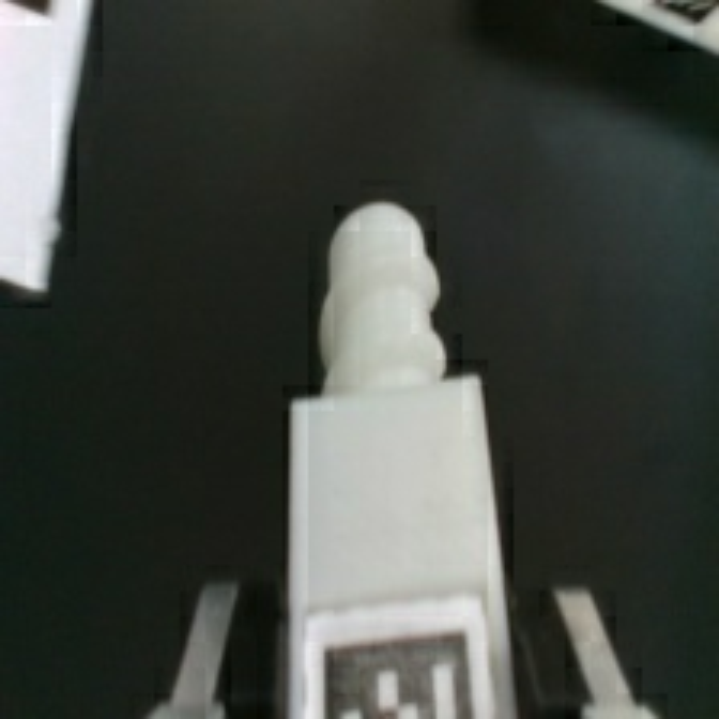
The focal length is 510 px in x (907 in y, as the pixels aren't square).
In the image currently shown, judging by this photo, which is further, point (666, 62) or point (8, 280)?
point (666, 62)

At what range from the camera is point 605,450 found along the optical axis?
200 millimetres

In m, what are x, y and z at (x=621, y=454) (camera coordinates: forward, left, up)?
(0.201, -0.101, -0.022)

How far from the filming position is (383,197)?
0.191 meters

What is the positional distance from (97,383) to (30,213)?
0.131ft

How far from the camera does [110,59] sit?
180 millimetres

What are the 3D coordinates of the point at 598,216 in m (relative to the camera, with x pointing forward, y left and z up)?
(0.200, -0.092, 0.030)

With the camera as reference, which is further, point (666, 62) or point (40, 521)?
point (666, 62)

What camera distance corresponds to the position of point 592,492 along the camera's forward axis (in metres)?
0.199

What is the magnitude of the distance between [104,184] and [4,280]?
0.038 meters

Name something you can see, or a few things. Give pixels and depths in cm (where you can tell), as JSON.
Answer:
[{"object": "dark tabletop", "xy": [579, 290], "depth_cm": 19.9}, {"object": "leg", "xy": [393, 483]}]

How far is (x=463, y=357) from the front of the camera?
193mm

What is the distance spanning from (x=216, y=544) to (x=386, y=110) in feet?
0.360

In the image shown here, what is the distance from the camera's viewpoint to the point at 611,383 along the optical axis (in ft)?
0.657

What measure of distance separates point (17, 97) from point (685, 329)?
255mm

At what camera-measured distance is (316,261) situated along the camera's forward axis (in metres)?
0.188

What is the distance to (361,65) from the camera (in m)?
0.190
